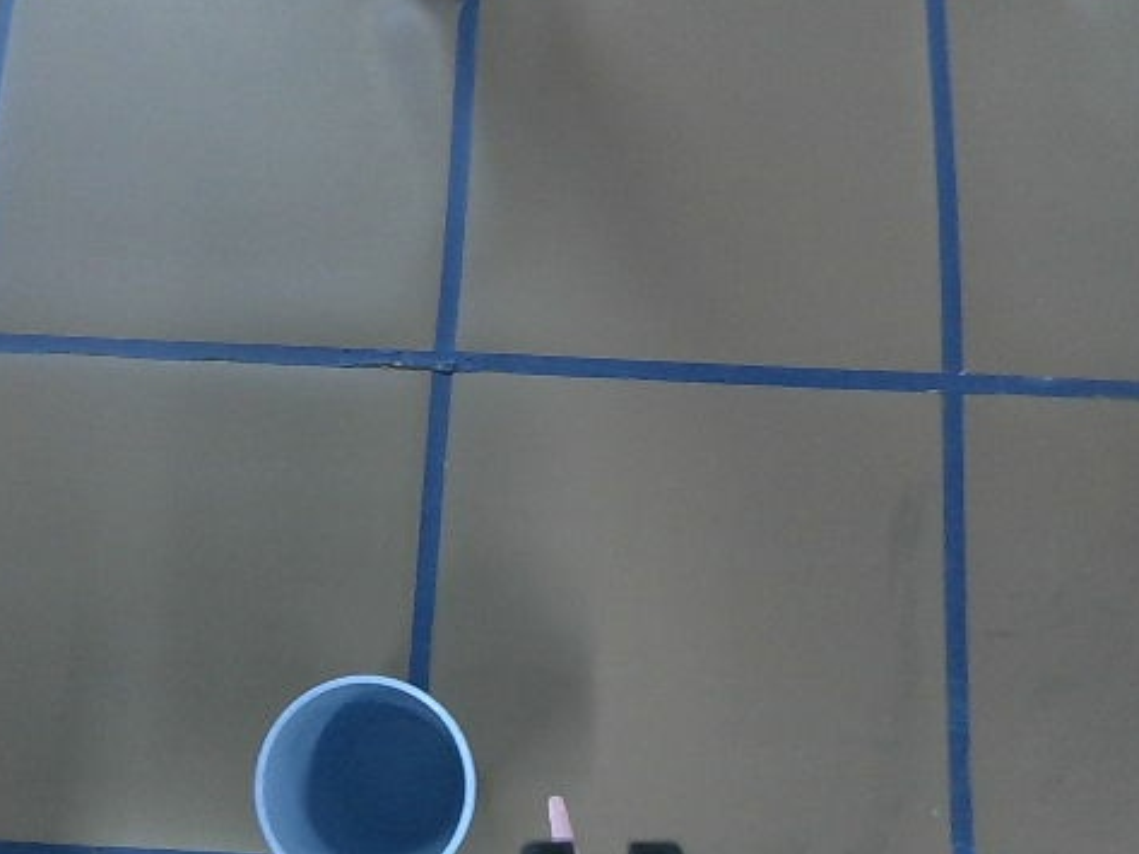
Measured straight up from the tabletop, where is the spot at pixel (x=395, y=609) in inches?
Approx. 0.0 inches
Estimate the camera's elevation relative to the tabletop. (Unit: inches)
Approx. 20.3 inches
